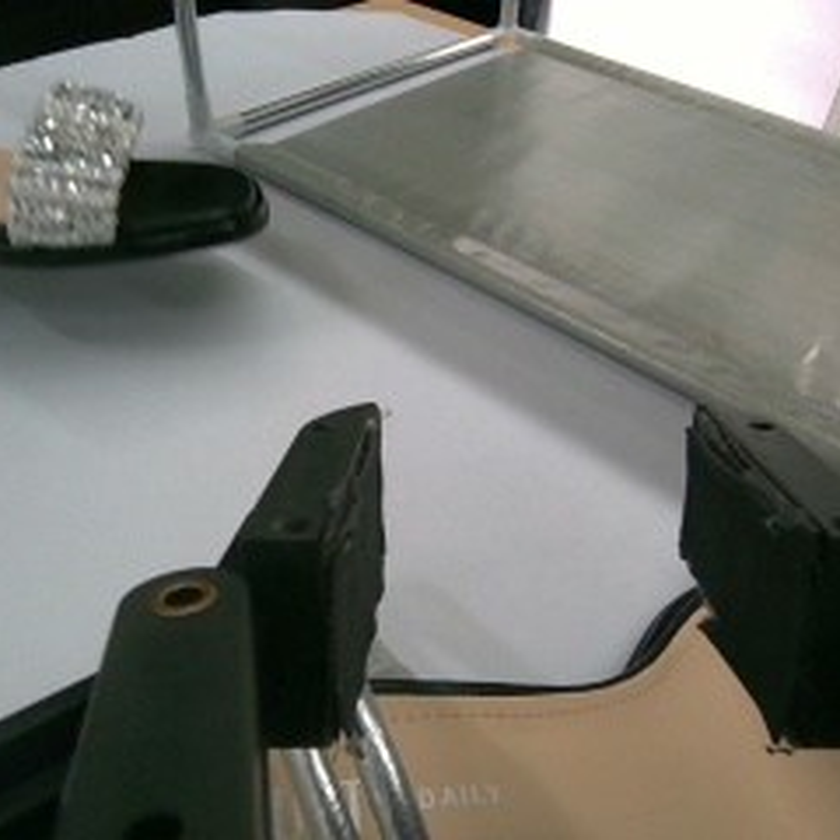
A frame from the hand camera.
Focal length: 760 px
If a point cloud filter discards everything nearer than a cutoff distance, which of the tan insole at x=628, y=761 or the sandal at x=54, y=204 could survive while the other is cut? the sandal
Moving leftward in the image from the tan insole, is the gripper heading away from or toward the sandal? toward
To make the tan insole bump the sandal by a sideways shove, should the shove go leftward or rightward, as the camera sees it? leftward
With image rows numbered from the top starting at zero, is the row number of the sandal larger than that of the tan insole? no
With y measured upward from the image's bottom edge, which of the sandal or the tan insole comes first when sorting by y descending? the sandal
